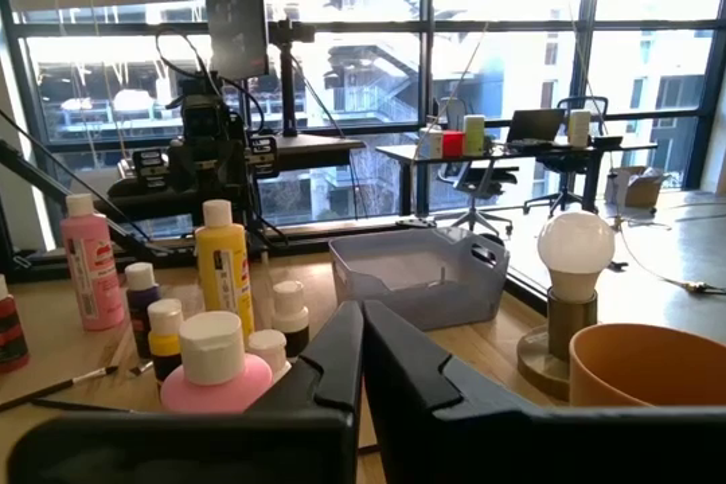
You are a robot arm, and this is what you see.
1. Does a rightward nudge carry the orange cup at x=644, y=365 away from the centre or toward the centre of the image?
Away from the centre
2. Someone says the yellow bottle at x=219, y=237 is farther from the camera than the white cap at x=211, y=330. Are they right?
Yes
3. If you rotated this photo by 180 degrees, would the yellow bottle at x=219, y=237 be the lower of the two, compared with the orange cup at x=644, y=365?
Yes
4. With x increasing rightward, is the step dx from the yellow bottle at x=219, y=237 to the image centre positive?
Yes
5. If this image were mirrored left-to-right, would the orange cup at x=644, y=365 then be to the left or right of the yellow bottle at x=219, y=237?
Left
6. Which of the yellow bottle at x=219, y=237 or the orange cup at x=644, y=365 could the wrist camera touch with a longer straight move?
The yellow bottle
